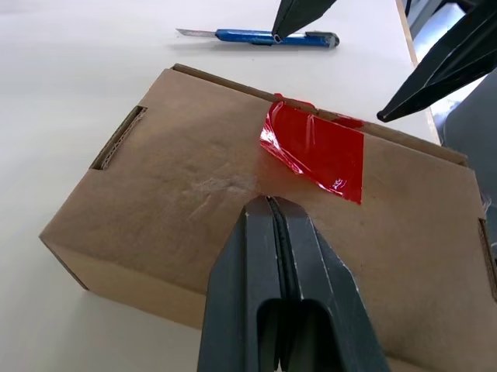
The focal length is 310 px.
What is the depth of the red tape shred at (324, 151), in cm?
12.6
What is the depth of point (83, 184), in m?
0.100
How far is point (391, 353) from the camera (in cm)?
8.3
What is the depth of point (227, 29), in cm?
24.3
